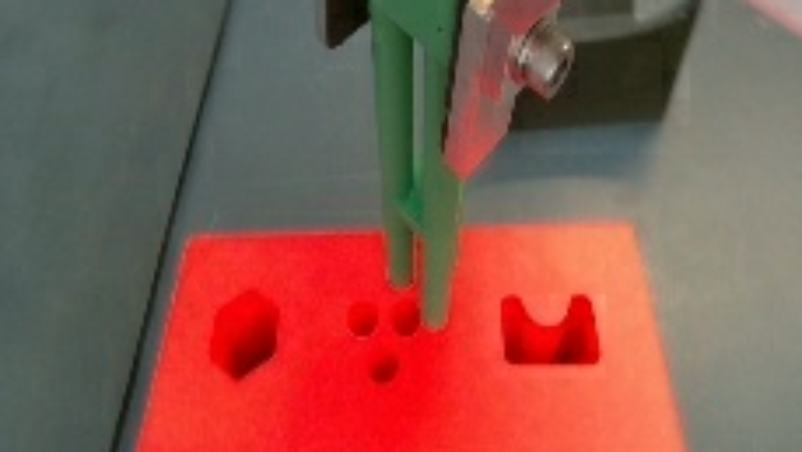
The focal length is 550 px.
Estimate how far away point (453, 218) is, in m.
0.177
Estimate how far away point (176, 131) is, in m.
0.384
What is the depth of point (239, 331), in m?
0.283
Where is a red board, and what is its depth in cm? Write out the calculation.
Position in the image: (299, 404)
Edges: (145, 427), (677, 427)
Apparent size = 677 - 145 = 532 px
True size ≈ 22.8 cm
Distance from the camera = focal length · true size / apparent size = 550 · 22.8 / 532 = 23.6 cm
